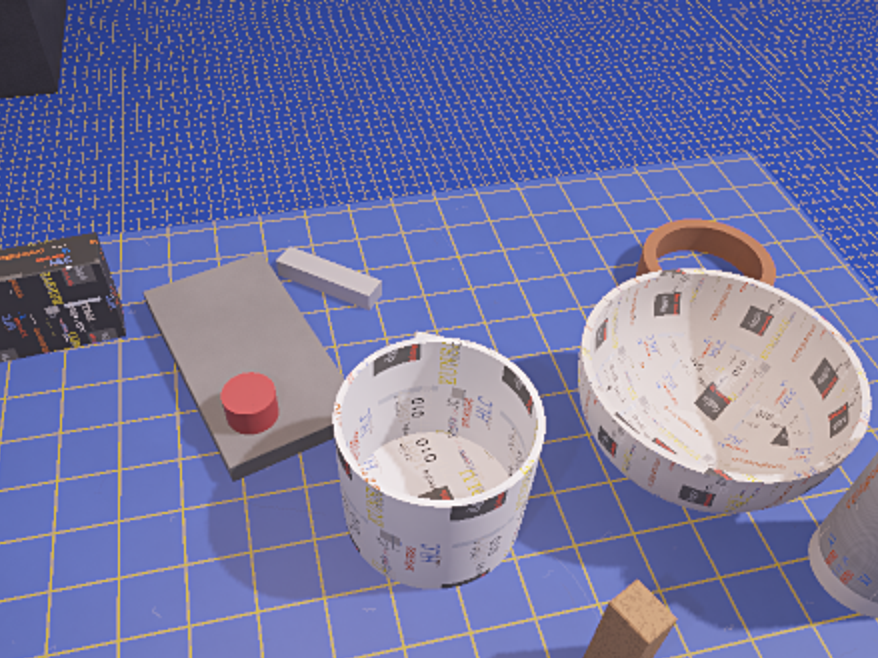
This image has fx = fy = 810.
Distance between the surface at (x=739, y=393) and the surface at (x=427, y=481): 20.7 centimetres
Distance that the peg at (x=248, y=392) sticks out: 2.0 centimetres
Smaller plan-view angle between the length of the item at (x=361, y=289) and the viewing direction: 66°
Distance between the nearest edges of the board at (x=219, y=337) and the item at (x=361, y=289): 0.6 centimetres
